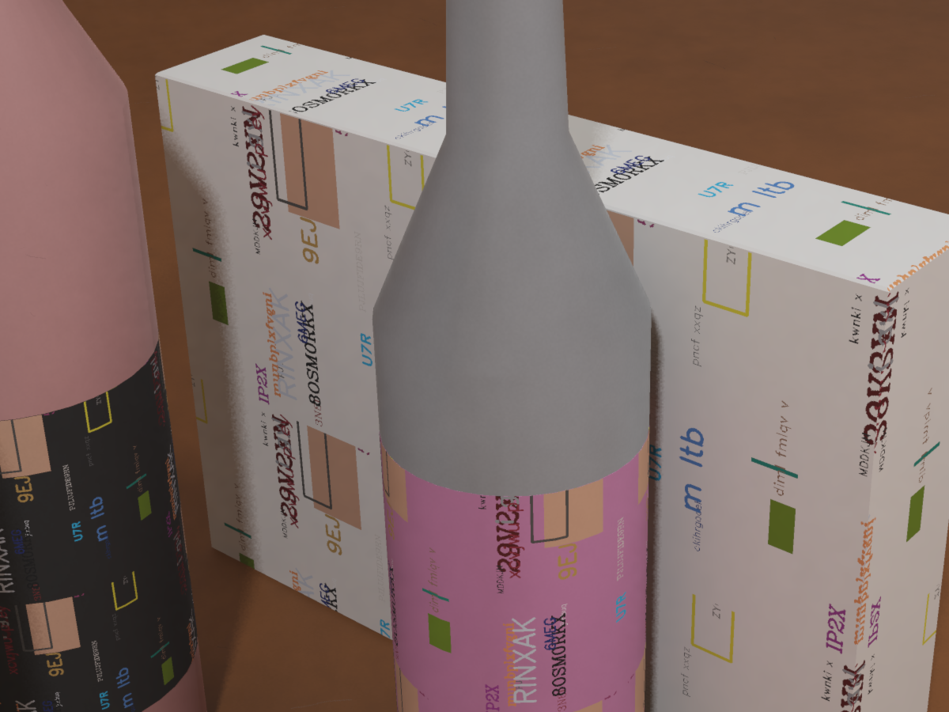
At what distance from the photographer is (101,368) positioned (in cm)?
51.5

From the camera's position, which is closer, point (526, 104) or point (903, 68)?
point (526, 104)

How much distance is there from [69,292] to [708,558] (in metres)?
0.204

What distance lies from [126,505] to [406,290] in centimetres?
12.8

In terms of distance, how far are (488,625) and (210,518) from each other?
0.246 meters

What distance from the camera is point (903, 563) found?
20.58 inches

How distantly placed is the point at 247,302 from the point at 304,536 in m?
0.095

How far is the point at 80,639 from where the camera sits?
21.48 inches

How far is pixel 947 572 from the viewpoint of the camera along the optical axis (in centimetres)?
69.2

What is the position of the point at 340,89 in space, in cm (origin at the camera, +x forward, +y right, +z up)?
(60.5, -4.5, 9.0)

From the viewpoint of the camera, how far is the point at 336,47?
127.5 cm

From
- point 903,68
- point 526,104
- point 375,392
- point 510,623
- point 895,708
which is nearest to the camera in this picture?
point 526,104

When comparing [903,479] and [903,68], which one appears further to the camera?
[903,68]

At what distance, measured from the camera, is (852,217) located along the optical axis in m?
0.500

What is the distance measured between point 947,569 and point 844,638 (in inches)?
7.63

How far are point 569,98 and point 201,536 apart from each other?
530 millimetres

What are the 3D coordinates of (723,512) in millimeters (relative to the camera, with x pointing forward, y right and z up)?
(528, 73, -46)

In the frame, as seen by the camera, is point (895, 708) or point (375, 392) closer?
point (895, 708)

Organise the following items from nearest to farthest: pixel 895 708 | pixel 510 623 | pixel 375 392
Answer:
pixel 510 623
pixel 895 708
pixel 375 392

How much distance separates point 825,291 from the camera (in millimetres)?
473

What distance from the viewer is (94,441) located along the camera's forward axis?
0.521 metres

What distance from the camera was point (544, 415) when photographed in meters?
0.461

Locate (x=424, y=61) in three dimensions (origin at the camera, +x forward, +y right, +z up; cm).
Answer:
(124.2, -3.5, 20.4)
